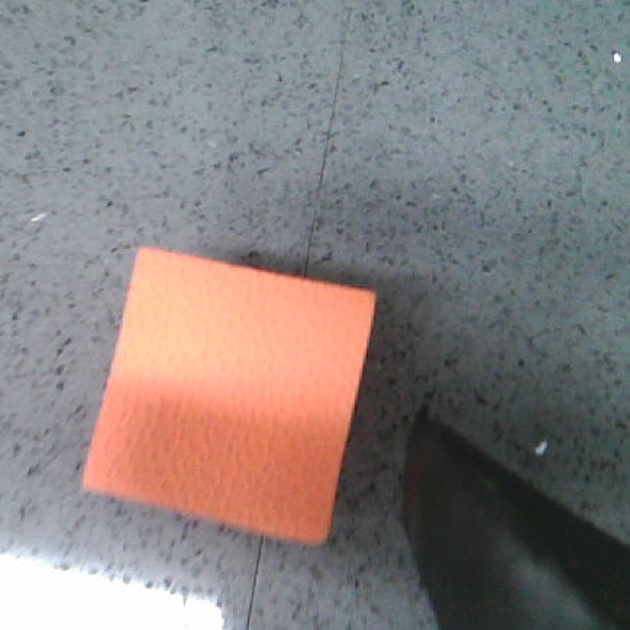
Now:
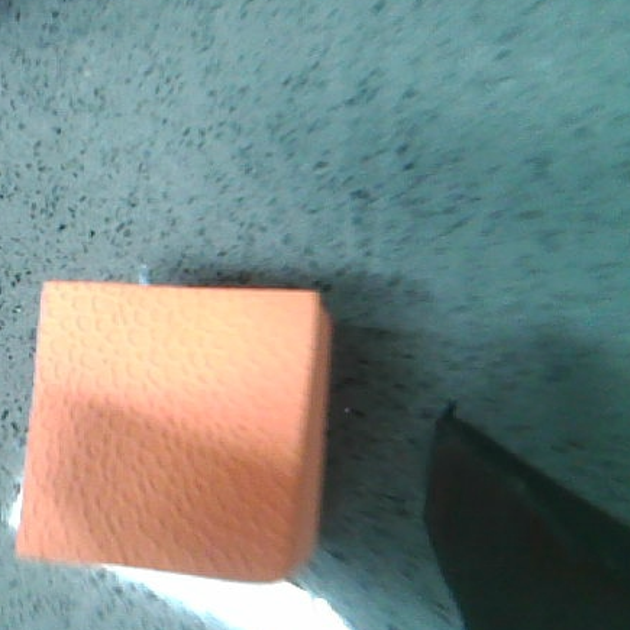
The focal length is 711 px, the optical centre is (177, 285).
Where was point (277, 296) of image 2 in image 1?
moved
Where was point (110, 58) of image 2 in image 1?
out of view
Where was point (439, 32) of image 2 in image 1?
out of view
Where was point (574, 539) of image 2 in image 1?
on the gripper
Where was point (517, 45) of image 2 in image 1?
out of view
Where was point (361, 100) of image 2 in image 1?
out of view
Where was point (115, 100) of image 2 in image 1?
out of view
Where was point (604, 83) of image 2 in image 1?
out of view
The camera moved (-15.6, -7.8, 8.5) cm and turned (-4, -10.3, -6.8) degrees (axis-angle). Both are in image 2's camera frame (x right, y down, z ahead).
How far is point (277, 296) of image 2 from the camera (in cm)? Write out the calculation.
In image 1: it moved, so can't triangulate
Depth ≈ 14.4 cm
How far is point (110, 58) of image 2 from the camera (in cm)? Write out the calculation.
In image 1: out of view, so can't triangulate
Depth ≈ 23.1 cm
